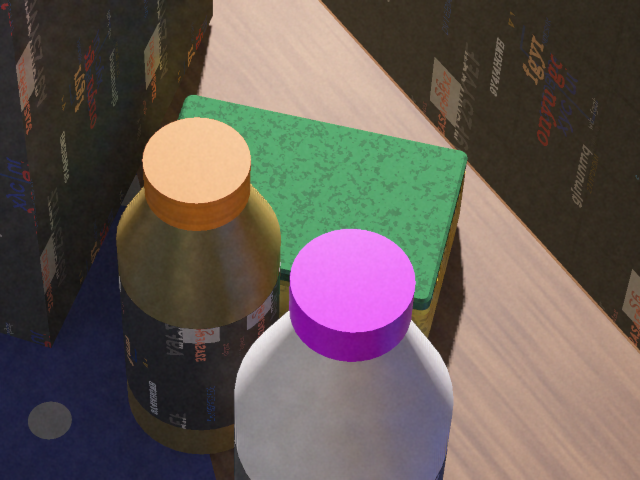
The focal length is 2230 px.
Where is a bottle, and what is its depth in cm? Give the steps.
Pixel: (194, 282)
Edges: (119, 286), (279, 286)
Apparent size = 279 - 119 = 160 px
Real size ~ 4.7 cm
Depth = focal length * real size / apparent size = 2230 * 4.7 / 160 = 65.5 cm
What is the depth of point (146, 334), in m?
0.658
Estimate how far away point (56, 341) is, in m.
0.728
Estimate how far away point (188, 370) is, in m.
0.664
